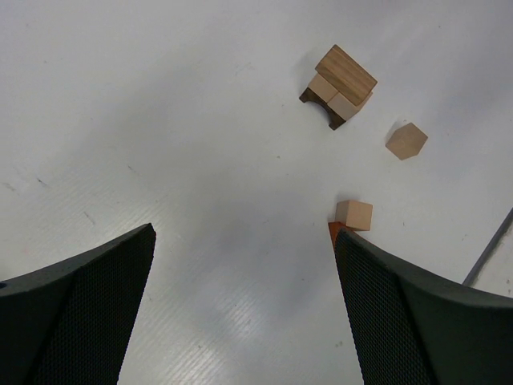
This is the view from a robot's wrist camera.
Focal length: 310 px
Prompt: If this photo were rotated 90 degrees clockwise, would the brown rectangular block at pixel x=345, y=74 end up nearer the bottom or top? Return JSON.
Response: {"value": "bottom"}

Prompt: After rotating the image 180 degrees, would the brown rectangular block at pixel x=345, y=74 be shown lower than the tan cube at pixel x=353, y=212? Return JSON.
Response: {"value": "yes"}

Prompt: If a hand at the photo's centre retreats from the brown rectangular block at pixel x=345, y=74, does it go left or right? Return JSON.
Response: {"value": "left"}

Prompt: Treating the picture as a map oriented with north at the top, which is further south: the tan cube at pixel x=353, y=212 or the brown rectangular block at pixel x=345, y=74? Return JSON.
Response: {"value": "the tan cube"}

